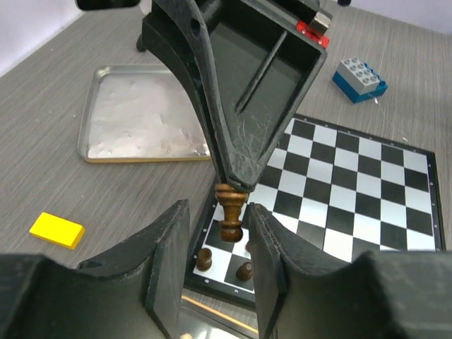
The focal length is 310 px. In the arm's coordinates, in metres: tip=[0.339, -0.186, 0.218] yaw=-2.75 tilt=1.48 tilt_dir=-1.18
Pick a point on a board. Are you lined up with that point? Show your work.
Board: pixel (347, 190)
Where the gripper would land if it went straight down: (216, 207)
Error right in the image: about 0.168 m
Error up in the image: about 0.130 m
Image right, in the arm's axes = (cos(yaw), sin(yaw)) = (cos(-2.75), sin(-2.75)) = (-0.924, -0.382)
Image up, in the arm's axes = (-sin(yaw), cos(yaw)) = (0.382, -0.924)
Move = error right * image right + error up * image up = 0.168 * (-0.924, -0.382) + 0.130 * (0.382, -0.924) = (-0.106, -0.184) m
New position = tip + move = (0.339, -0.186) + (-0.106, -0.184) = (0.233, -0.370) m
Distance to move = sqrt((-0.106)^2 + (-0.184)^2) = 0.212 m
Lined up (within 0.02 m)? 0.212 >= 0.02, so no
